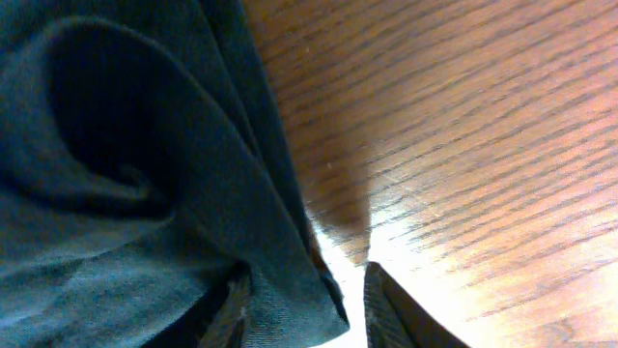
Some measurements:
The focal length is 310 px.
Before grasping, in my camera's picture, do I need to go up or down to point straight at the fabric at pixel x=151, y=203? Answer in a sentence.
Camera frame says up.

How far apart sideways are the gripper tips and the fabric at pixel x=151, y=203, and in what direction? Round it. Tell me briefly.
4 centimeters to the left, more or less.

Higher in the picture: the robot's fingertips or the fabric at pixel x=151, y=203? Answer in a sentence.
The fabric at pixel x=151, y=203 is higher in the picture.

